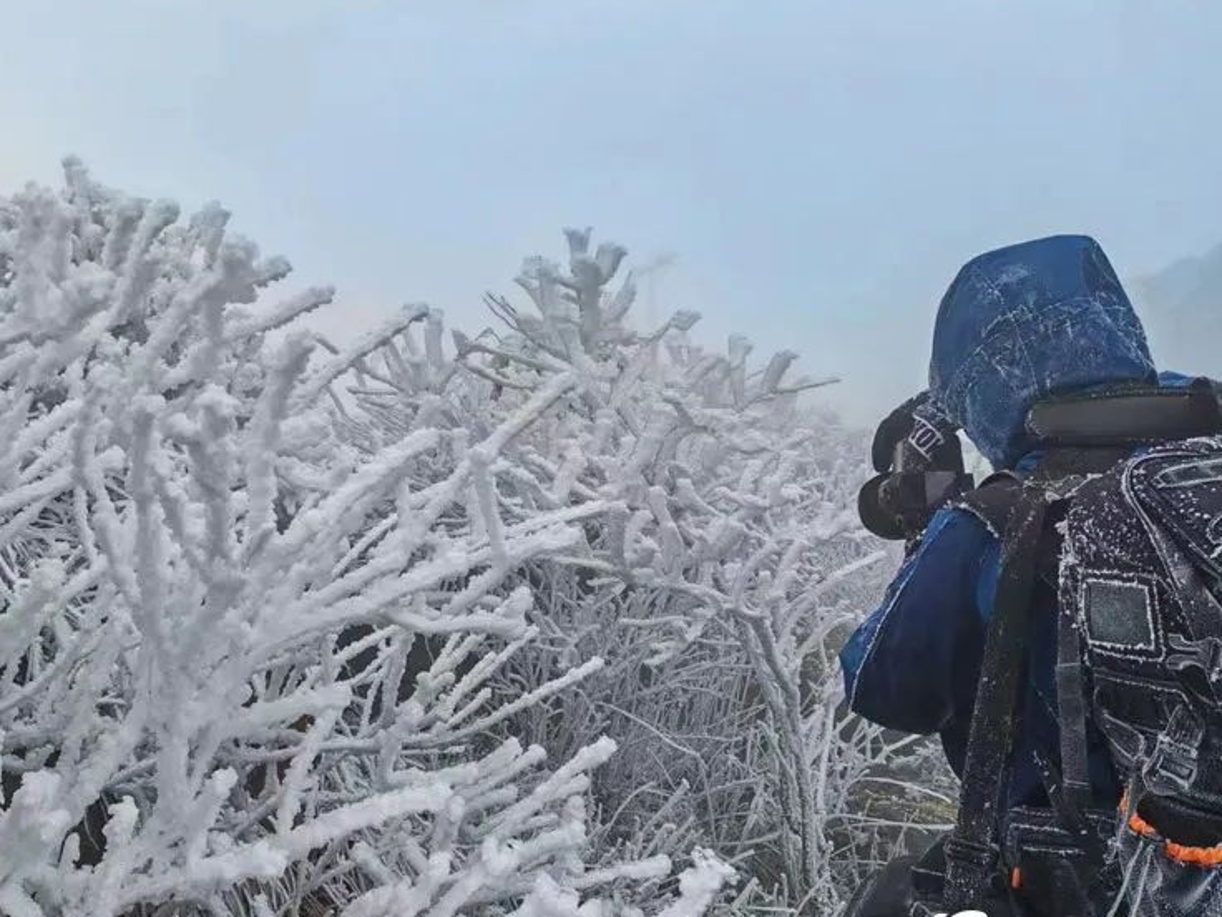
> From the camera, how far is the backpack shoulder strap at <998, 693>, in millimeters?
The camera is 1359 mm from the backpack shoulder strap at <998, 693>.
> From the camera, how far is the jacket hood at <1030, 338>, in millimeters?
The camera is 1514 mm from the jacket hood at <1030, 338>.
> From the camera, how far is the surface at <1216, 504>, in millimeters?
The camera is 1255 mm from the surface at <1216, 504>.
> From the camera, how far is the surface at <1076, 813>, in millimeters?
The camera is 1287 mm from the surface at <1076, 813>.
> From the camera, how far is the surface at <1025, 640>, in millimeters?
The camera is 1362 mm from the surface at <1025, 640>.
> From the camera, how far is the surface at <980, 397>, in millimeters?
The camera is 1569 mm from the surface at <980, 397>.
